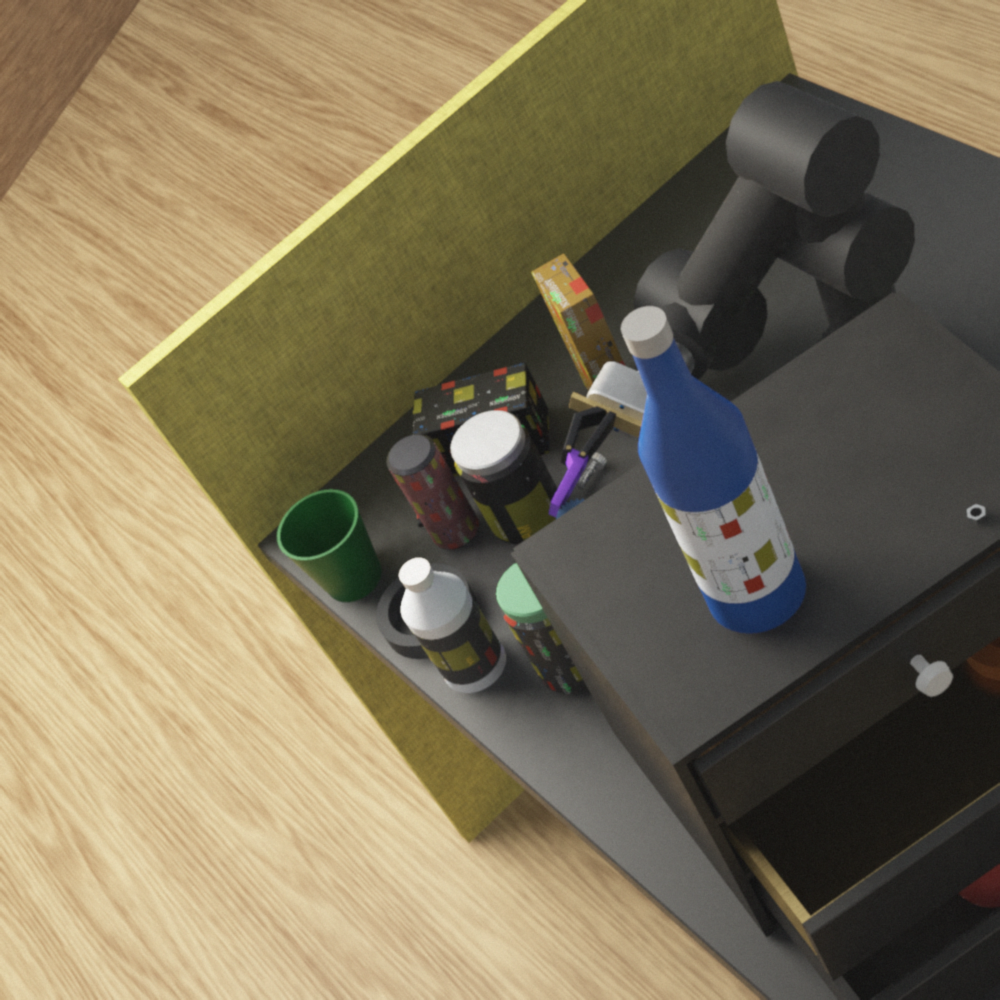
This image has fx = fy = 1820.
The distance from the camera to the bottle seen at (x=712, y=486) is 124 centimetres.
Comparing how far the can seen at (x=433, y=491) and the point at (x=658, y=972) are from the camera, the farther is the point at (x=658, y=972).
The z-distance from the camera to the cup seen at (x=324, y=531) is 193 centimetres.
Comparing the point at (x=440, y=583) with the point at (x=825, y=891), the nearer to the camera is the point at (x=825, y=891).
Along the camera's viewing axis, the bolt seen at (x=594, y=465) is 190 centimetres out.
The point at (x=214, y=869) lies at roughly 264 centimetres from the camera.
